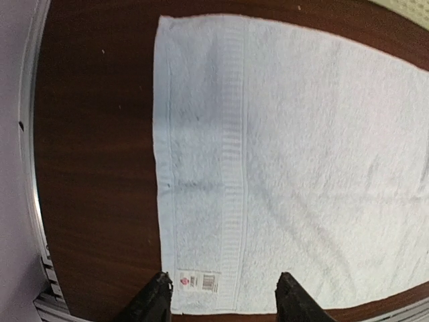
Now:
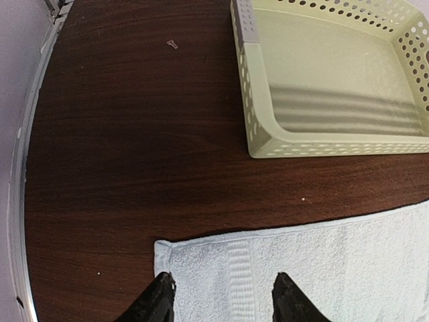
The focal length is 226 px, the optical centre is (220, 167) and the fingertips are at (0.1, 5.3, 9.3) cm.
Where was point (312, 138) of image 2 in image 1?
out of view
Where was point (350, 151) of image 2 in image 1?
out of view
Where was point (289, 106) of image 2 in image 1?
out of view
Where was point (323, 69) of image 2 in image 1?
out of view
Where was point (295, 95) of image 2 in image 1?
out of view
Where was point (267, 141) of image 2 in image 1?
out of view
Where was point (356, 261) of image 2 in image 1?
[351, 81]
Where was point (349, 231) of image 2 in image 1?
[344, 49]
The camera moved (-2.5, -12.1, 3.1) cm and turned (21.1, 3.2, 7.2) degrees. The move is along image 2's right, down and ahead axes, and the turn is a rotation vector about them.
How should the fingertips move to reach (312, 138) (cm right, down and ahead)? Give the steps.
Match in image 1: out of view, so can't triangulate
Depth by eye ≈ 11.6 cm
Right of the camera ≈ 5.1 cm
Down from the camera ≈ -1.6 cm
Offset = (right, down, depth) - fingertips = (5.1, -1.6, 11.6) - (0.1, 5.3, 9.3) = (5.0, -6.9, 2.3) cm
Between the fingers? no
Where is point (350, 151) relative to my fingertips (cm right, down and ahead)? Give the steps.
Match in image 1: out of view, so can't triangulate
Depth by eye ≈ 17.9 cm
Right of the camera ≈ 11.6 cm
Down from the camera ≈ -1.5 cm
Offset = (right, down, depth) - fingertips = (11.6, -1.5, 17.9) - (0.1, 5.3, 9.3) = (11.5, -6.8, 8.6) cm
Between the fingers? no
